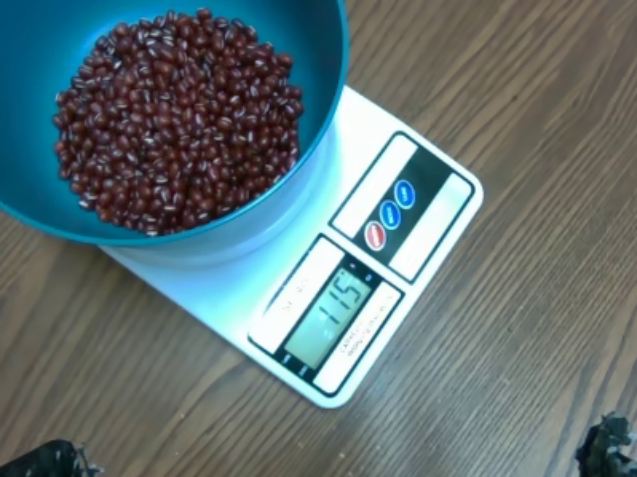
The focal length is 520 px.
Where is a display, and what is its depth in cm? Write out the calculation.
Location: (329, 313)
Edges: (298, 359), (357, 278)
Span in the image = sqrt((357 - 298)^2 + (359 - 278)^2) = 100 px
Actual span: about 5.2 cm
Distance from the camera = focal length * actual span / span in the image = 520 * 5.2 / 100 = 27.0 cm
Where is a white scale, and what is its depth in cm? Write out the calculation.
Location: (305, 278)
Edges: (219, 332), (381, 109)
Span in the image = sqrt((381 - 219)^2 + (332 - 109)^2) = 276 px
Actual span: about 15.0 cm
Distance from the camera = focal length * actual span / span in the image = 520 * 15.0 / 276 = 28.3 cm
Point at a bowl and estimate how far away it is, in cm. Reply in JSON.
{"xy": [7, 47], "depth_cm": 23.2}
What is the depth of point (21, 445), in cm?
27.1
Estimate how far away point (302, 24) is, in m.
0.248
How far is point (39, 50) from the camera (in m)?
0.246
